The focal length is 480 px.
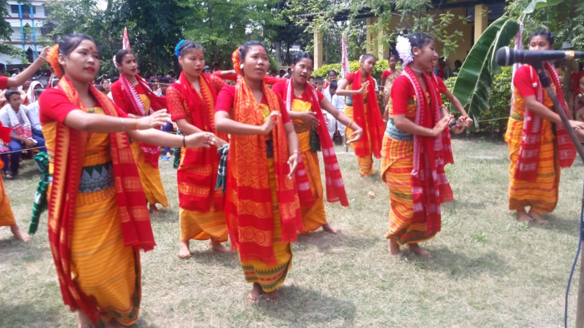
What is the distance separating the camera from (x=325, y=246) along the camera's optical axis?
15.9ft

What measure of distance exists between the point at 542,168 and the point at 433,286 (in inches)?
86.4

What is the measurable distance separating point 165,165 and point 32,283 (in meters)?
5.24

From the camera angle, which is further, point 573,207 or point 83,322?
point 573,207

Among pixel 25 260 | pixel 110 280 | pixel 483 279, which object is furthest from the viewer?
pixel 25 260

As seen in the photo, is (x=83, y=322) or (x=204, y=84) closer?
(x=83, y=322)

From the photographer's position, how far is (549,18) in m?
8.89

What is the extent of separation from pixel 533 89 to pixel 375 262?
2.38 metres

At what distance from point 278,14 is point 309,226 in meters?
18.9

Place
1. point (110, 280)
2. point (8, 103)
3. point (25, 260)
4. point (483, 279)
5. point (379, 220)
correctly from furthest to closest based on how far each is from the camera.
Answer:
point (8, 103)
point (379, 220)
point (25, 260)
point (483, 279)
point (110, 280)

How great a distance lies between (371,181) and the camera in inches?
294

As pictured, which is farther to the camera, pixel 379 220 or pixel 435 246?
pixel 379 220

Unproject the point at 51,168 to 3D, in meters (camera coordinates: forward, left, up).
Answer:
(3.00, 1.49, -0.03)

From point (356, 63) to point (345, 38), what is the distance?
15.0 ft

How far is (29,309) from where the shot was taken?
144 inches

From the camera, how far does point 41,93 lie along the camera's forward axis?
272 cm

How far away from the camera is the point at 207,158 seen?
447 cm

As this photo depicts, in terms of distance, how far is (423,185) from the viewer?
4.16 metres

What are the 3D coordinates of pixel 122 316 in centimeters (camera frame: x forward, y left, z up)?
(311, 109, -97)

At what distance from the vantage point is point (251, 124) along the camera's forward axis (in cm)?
331

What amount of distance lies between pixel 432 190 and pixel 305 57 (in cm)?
182

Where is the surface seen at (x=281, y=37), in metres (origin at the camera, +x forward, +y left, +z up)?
(28.39, 0.64, 7.44)

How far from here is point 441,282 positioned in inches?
155
